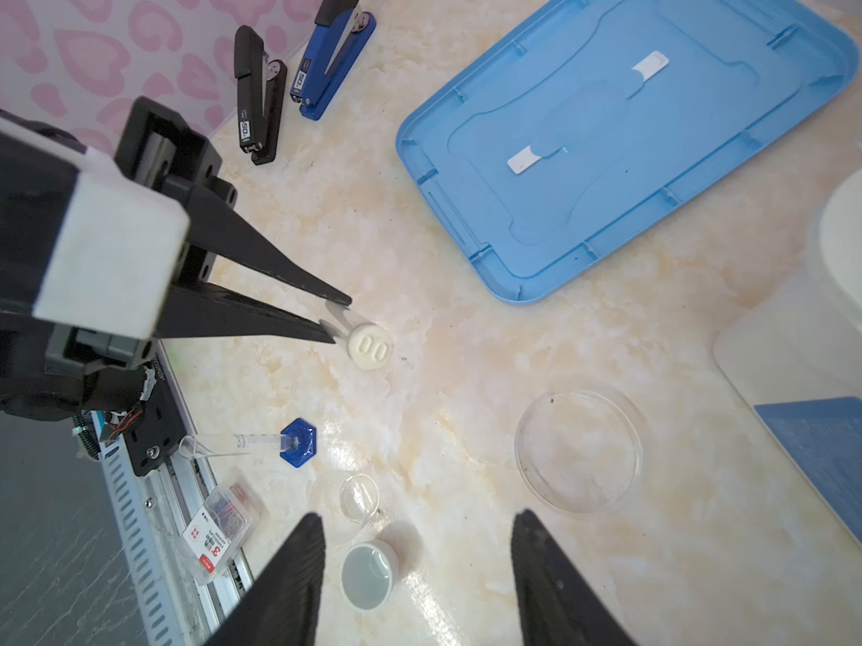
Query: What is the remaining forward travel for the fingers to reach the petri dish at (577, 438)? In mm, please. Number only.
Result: 160
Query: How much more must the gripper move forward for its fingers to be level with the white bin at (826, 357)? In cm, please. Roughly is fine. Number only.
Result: 8
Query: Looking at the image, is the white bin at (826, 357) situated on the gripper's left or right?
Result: right
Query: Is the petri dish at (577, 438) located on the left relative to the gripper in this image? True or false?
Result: False
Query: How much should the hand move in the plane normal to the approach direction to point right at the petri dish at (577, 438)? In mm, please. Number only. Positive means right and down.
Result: (134, 120)
